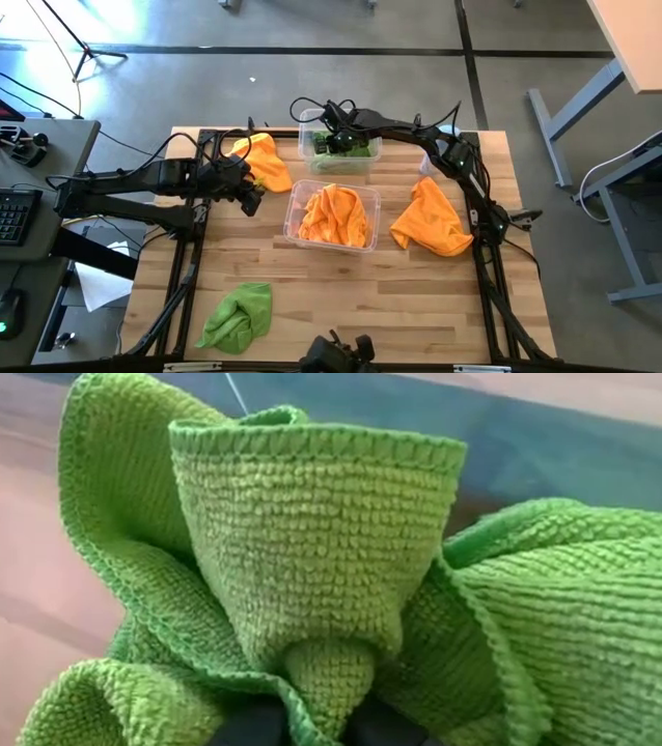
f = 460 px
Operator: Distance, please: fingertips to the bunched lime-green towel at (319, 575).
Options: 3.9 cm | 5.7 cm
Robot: 3.9 cm
